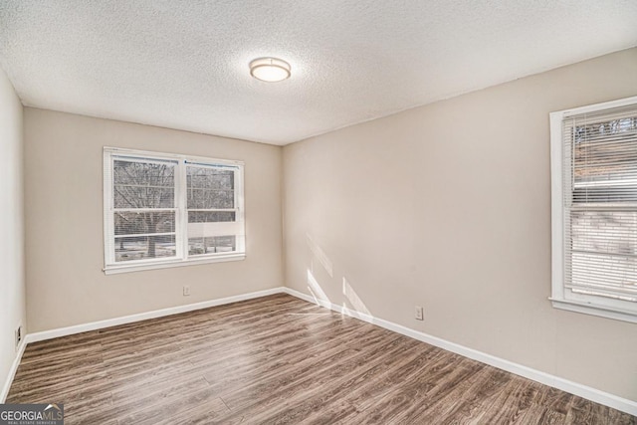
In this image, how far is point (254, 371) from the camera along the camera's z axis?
277 cm

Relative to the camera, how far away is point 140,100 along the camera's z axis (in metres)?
3.19

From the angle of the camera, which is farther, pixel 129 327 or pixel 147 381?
pixel 129 327

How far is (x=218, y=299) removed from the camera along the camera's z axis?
4707 mm

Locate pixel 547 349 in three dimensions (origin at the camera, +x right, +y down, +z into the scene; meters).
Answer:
(1.82, 1.09, 2.53)

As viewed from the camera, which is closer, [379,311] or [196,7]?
[196,7]

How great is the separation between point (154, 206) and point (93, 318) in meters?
1.48

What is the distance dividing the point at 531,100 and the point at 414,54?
1106 millimetres

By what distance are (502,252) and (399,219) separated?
42.8 inches

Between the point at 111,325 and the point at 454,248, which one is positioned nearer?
the point at 454,248

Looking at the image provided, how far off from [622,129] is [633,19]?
0.70 m

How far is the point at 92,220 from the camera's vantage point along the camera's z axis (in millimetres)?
3719

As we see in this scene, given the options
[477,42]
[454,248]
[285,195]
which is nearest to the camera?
[477,42]

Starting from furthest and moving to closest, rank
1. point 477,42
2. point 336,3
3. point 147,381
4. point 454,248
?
point 454,248
point 147,381
point 477,42
point 336,3

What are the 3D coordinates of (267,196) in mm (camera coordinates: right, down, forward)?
(-844, -262, 5258)

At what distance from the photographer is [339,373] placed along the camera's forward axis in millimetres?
2727

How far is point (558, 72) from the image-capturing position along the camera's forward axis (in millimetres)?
2482

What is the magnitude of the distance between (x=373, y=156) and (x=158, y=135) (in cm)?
280

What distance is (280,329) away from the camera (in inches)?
147

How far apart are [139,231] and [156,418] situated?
99.6 inches

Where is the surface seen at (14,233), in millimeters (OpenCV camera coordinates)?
(-2690, 185, 2824)

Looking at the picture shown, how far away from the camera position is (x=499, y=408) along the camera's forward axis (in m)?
2.24

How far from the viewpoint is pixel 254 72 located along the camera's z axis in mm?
2498
